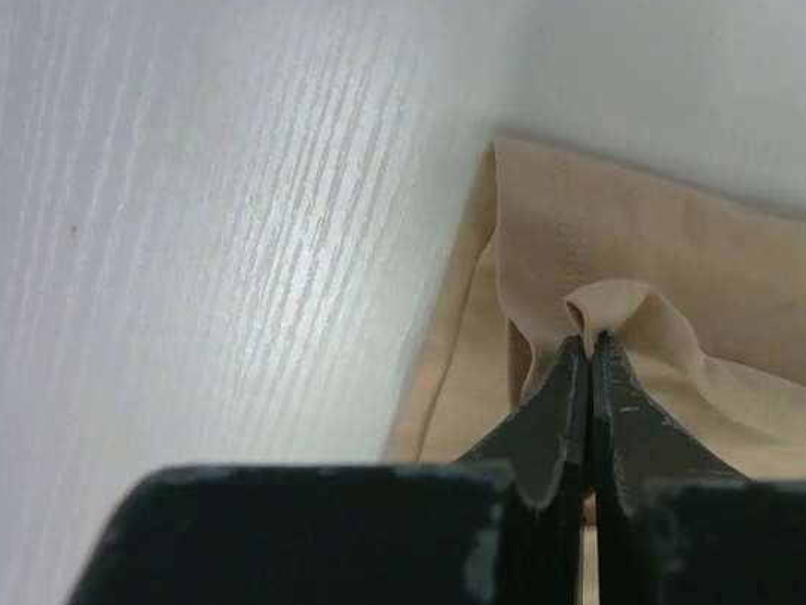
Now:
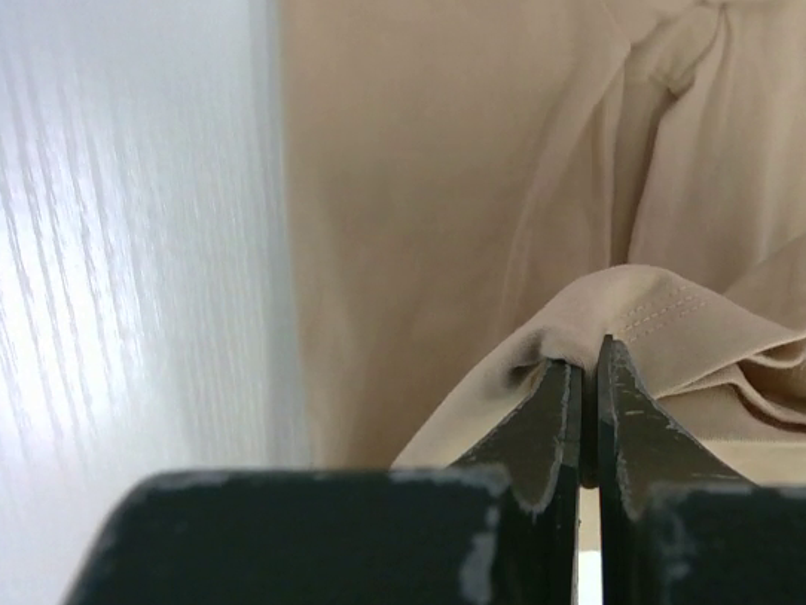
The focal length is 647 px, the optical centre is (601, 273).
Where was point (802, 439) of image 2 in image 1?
out of view
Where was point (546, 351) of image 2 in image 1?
moved
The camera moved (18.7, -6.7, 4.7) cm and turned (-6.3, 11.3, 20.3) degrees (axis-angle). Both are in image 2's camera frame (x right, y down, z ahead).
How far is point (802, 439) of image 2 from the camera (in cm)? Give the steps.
In image 1: out of view, so can't triangulate
Depth ≈ 18.9 cm
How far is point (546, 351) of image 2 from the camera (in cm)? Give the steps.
In image 1: it moved, so can't triangulate
Depth ≈ 13.7 cm
